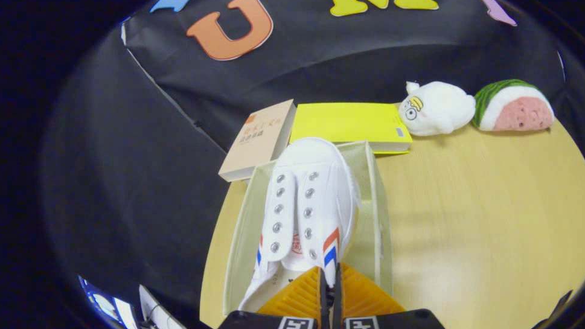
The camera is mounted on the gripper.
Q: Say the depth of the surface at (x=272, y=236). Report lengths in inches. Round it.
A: 6
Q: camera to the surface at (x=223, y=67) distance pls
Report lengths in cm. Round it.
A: 59
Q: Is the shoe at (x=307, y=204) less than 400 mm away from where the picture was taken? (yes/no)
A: Yes.
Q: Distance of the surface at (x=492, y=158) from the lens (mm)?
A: 251
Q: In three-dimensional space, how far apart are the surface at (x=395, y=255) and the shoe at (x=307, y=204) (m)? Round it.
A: 0.21
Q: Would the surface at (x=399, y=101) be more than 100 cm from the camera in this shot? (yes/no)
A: No.
